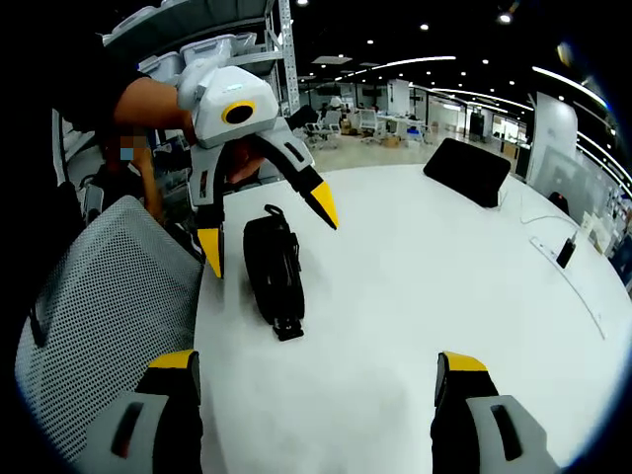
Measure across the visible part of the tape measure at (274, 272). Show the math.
Real span ~ 4.6 cm
Endpoints: (248, 276), (300, 269)
Span in the image = sqrt((300 - 248)**2 + (276 - 269)**2) = 52 px
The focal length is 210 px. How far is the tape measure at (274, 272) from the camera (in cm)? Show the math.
Depth = focal length * real span / span in the image = 210 * 4.6 / 52 = 18.6 cm
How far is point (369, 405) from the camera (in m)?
0.127
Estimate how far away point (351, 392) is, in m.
0.138
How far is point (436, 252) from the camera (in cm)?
26.0
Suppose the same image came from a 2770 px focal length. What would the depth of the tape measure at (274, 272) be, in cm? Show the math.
Depth = focal length * real span / span in the image = 2770 * 4.6 / 52 = 245.0 cm
